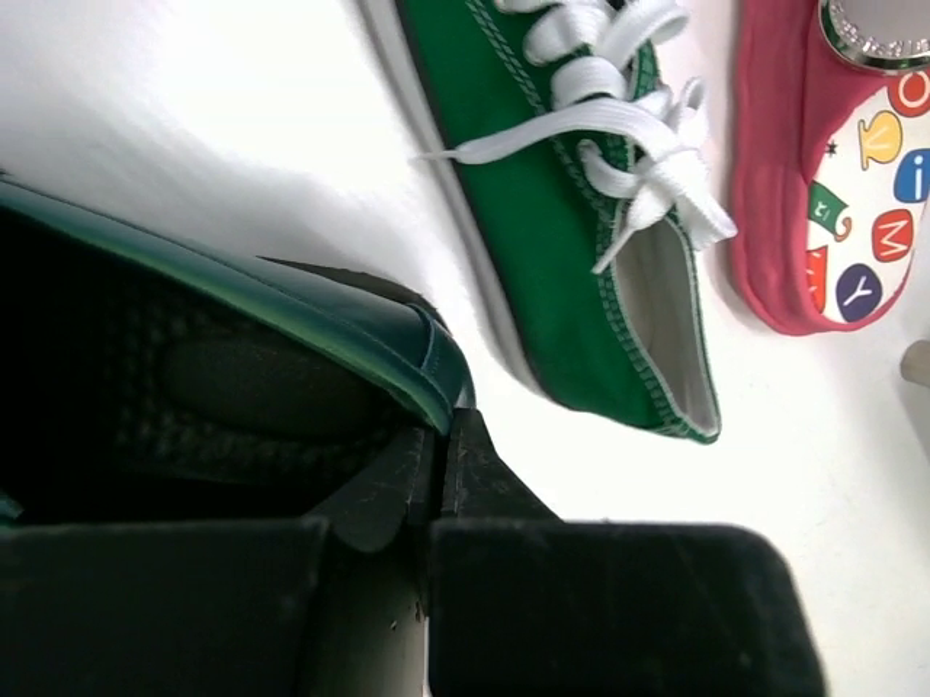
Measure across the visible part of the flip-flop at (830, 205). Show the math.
True span ~ 11.0 cm
Endpoints: (827, 329), (834, 53)
Span in pixels = sqrt((834 - 827)**2 + (329 - 53)**2) = 276 px
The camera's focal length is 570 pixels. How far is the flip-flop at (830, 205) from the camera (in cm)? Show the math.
Distance from the camera = focal length * true span / span in pixels = 570 * 11.0 / 276 = 22.7 cm
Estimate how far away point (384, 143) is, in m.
0.209
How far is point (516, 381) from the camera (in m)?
0.251
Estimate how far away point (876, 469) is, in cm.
33.7
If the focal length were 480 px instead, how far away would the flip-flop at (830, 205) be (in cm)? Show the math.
Distance from the camera = focal length * true span / span in pixels = 480 * 11.0 / 276 = 19.1 cm
